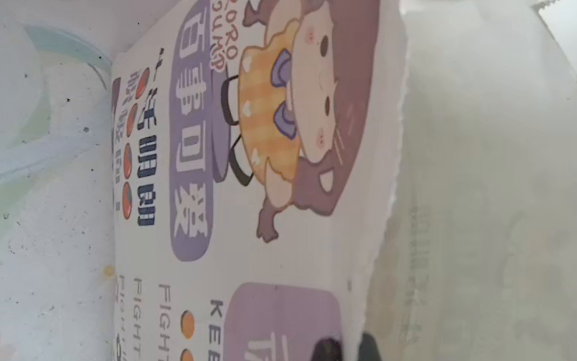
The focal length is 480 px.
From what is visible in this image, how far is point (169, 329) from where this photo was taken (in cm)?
21.4

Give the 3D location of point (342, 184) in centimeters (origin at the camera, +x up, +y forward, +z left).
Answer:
(0.0, 10.8, -1.2)

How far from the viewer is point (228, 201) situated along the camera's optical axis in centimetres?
16.4

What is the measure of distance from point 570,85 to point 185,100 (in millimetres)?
167

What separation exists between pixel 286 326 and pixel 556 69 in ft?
0.522

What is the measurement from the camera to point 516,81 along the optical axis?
20.4 centimetres

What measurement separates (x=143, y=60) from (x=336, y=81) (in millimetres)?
172

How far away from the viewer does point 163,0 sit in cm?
34.3

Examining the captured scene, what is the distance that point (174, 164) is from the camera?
209mm

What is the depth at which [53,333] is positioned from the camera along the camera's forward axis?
299 millimetres

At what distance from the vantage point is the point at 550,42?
0.193m

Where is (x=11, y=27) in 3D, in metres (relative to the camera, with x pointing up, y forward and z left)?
(0.087, 0.300, 0.161)

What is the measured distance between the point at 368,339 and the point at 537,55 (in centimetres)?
16.0

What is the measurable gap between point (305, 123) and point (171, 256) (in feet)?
0.370

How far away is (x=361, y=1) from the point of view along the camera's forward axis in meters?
0.101

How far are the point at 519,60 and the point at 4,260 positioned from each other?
0.280 meters

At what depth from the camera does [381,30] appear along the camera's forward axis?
9.4 cm

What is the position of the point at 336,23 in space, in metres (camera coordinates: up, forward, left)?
(0.035, 0.111, -0.012)
